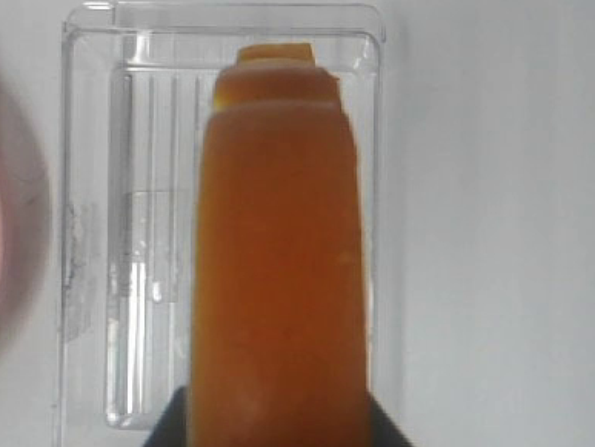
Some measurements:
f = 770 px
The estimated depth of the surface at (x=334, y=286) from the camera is 8 cm.
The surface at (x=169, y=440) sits 10 cm from the camera.
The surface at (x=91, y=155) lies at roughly 37 cm from the camera.
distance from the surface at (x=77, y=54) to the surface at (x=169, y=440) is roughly 30 cm
